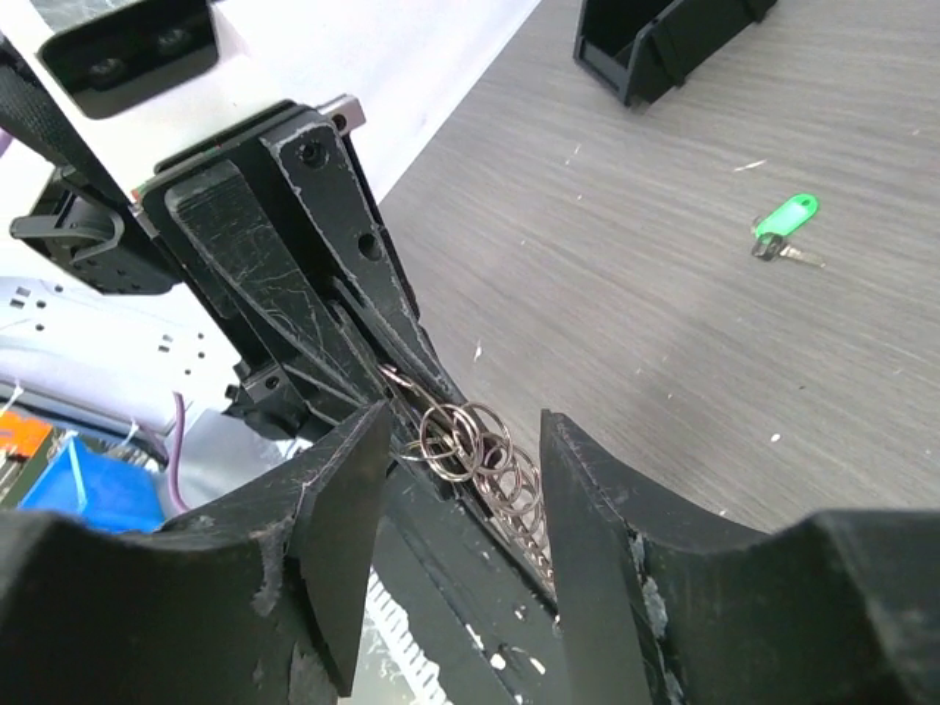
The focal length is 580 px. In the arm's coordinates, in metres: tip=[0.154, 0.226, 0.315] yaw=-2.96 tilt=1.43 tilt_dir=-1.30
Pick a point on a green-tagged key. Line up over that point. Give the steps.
Green-tagged key: pixel (785, 221)
Where the gripper would land: (735, 579)
Gap right in the image ≈ 0.094 m
Gap up in the image ≈ 0.251 m
Image right, in the arm's axes = (cos(yaw), sin(yaw)) = (cos(-2.96), sin(-2.96)) = (-0.984, -0.181)
Image up, in the arm's axes = (-sin(yaw), cos(yaw)) = (0.181, -0.984)
Move = gap right * image right + gap up * image up = 0.094 * (-0.984, -0.181) + 0.251 * (0.181, -0.984) = (-0.047, -0.264) m
New position = tip + move = (0.154, 0.226) + (-0.047, -0.264) = (0.107, -0.038) m
Length of the move = sqrt((-0.047)^2 + (-0.264)^2) = 0.268 m
Lined up before the move (within 0.02 m)? 0.268 >= 0.02, so no
